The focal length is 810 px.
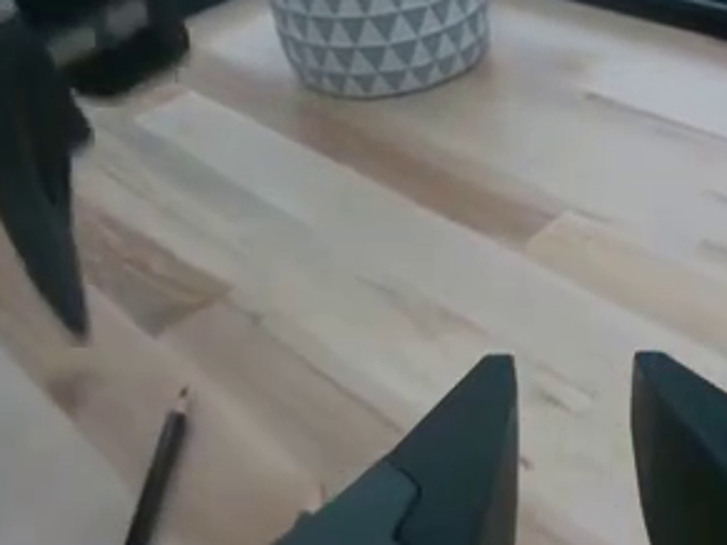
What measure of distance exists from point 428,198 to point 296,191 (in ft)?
0.232

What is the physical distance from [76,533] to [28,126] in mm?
140

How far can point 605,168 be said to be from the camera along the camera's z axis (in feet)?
1.282

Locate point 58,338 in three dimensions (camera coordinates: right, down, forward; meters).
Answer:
(-0.127, 0.028, 0.373)

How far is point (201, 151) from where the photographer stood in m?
0.475

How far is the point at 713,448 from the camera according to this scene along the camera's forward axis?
7.3cm

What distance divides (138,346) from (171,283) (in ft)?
0.127

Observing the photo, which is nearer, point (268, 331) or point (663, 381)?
point (663, 381)

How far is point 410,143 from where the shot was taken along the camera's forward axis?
1.451 ft

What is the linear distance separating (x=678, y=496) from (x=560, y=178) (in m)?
0.322

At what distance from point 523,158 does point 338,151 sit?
0.337 ft

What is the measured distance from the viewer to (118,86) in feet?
0.918

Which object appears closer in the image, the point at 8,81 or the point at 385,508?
the point at 385,508

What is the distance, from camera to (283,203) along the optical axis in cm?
42.0

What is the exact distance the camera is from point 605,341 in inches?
12.04

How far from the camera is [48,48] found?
0.248 meters

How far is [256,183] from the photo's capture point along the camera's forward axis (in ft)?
1.441

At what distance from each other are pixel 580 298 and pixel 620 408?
0.059m

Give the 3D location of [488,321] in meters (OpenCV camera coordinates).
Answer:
(0.051, 0.020, 0.327)

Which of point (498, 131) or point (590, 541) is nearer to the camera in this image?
point (590, 541)

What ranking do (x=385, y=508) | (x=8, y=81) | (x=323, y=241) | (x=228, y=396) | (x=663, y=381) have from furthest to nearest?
(x=323, y=241), (x=228, y=396), (x=8, y=81), (x=663, y=381), (x=385, y=508)

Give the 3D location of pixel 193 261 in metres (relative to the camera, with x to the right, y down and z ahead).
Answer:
(-0.077, -0.006, 0.397)

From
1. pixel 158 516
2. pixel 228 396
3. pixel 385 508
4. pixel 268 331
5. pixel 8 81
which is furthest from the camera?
pixel 268 331
